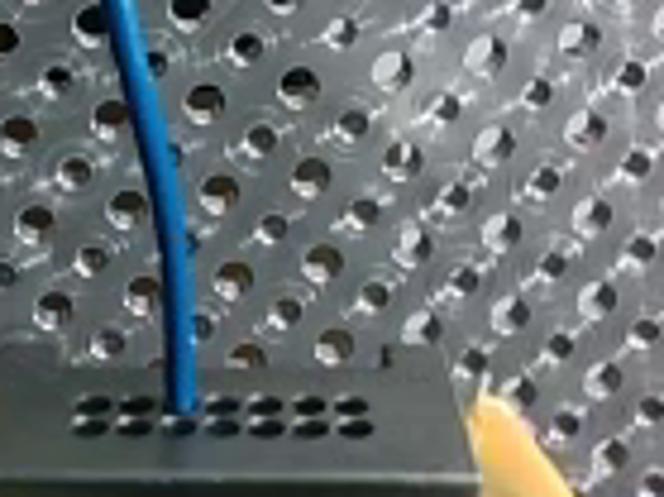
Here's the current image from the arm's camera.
Report the depth value at the spot at column 327, row 7.
=> About 297 mm
Estimate the real-world distance between the spot at column 26, row 308 and the spot at column 613, row 317.
=> About 132 mm
In three-dimensional space, how far apart are the spot at column 465, row 360 and the spot at column 93, row 356?
=> About 86 mm
How far into the scene is the spot at column 604, row 31, counting from the camera?
=> About 310 mm
Find the distance between the spot at column 613, row 317 and the camera.
=> About 333 mm
Find the depth of the spot at column 74, row 270.
=> About 307 mm
Give me the depth of the spot at column 465, row 360.
=> About 335 mm
